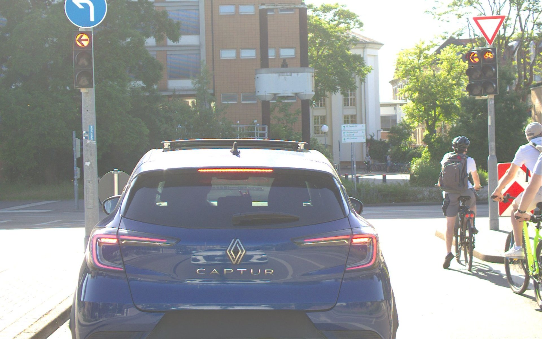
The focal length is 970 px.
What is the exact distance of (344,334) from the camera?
193 inches

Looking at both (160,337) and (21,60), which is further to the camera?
(21,60)

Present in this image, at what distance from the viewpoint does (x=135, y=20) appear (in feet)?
182

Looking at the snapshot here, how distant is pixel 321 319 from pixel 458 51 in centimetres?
7542

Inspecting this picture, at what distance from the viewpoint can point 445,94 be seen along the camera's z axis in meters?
75.8

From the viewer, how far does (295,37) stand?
7963 centimetres

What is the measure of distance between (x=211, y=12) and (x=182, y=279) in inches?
2979

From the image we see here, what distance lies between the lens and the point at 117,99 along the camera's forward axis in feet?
172

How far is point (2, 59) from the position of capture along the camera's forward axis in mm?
51514

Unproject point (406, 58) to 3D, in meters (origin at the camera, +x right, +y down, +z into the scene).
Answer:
(11.20, -8.78, 79.13)

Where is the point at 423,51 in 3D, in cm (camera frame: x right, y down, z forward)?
(1252, -922, 7844)

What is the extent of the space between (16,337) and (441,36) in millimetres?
66576

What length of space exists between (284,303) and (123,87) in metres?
49.2

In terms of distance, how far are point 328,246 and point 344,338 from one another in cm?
47

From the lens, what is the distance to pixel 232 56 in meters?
79.6

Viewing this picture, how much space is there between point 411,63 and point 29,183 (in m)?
35.6

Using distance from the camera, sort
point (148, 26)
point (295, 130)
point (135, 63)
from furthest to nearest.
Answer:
point (295, 130)
point (148, 26)
point (135, 63)

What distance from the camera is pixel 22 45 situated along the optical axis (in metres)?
51.1

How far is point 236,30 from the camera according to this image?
7947 cm

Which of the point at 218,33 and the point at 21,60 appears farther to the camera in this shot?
the point at 218,33

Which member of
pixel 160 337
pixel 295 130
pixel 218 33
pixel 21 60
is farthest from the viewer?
pixel 218 33

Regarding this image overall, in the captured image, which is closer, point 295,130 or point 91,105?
point 91,105

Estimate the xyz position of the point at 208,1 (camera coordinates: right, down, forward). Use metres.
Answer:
(-5.01, -13.45, 79.48)
